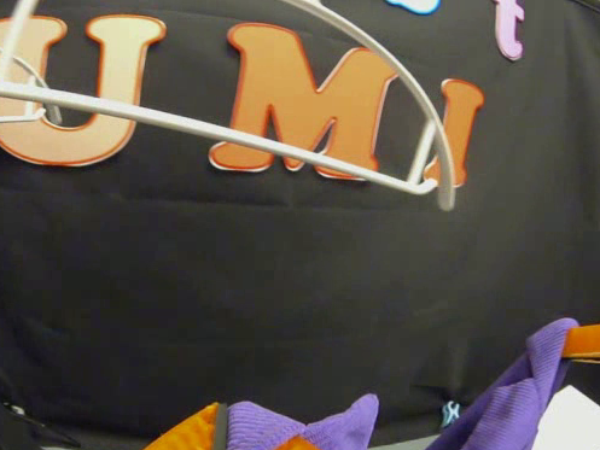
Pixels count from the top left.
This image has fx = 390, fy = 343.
How far into the scene is point (147, 393), counting from the camera, in inches? No need to be exact. Tell me briefly.
=> 33 inches, roughly.
What's the distance to point (514, 105) from the camera position, in inches? No need to be exact. Tell me briefly.
=> 31 inches from the camera.
What is the Euclidean distance between point (508, 314) and point (432, 65), in inches? No need to be exact. Tell me briefly.
=> Around 30 inches, point to point.
Need depth of point (372, 145) from the camera. I need it in inches. No need to be exact. Tell me briefly.
=> Around 30 inches.
Point (524, 205) is how far from the camera, in inches? No need to be exact. Tell me briefly.
=> Close to 34 inches.
